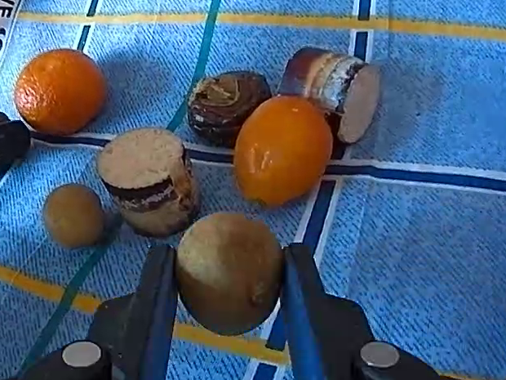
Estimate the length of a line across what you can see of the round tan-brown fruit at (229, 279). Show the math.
Real size ≈ 2.9 cm
Edge pixels: (229, 212), (229, 335)
Size in pixels = 335 − 212 = 123 px
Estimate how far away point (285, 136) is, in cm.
17.3
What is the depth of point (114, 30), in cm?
27.8
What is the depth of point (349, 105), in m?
0.186
